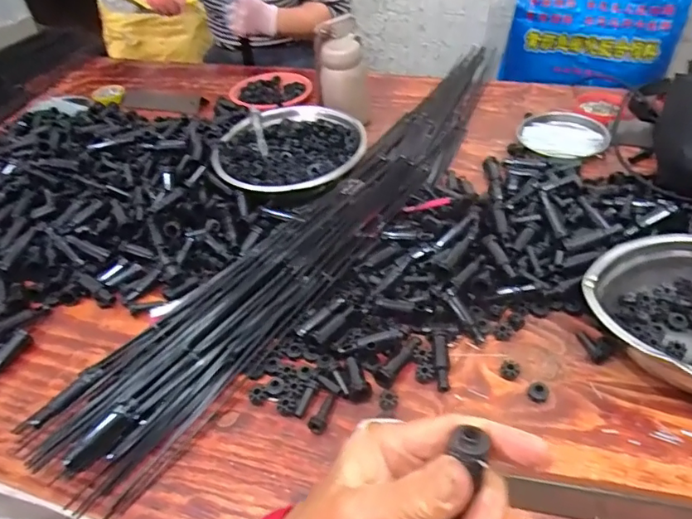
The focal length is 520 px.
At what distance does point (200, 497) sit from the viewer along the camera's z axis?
1.550ft

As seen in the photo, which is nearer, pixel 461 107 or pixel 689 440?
pixel 689 440

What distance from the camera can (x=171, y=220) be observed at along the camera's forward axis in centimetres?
72.0

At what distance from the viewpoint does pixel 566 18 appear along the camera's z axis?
149.7cm

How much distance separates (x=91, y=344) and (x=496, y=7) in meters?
1.752

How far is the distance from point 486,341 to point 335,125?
0.475 m

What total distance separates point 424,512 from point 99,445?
1.241 feet

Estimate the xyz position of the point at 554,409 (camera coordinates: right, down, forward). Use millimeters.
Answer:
(199, 144, 495)

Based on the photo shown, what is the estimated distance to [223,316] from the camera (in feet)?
1.871

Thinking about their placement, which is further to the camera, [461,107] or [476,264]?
[461,107]

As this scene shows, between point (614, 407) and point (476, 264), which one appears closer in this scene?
point (614, 407)

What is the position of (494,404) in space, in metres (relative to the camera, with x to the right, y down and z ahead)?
(0.144, 0.140, 0.502)

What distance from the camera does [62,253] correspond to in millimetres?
714

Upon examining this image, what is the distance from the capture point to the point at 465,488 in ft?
0.722

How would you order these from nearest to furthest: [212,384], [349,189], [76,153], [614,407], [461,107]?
[614,407] → [212,384] → [349,189] → [76,153] → [461,107]

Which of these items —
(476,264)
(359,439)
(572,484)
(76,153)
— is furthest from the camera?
(76,153)

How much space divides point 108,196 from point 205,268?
209 millimetres

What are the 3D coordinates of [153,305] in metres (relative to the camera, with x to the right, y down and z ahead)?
(-0.234, 0.056, 0.638)

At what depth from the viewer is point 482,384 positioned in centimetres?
52.3

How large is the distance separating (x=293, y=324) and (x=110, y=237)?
1.004 feet

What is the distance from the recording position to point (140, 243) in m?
0.715

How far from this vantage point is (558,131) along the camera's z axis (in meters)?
0.853

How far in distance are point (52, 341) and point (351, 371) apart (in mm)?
369
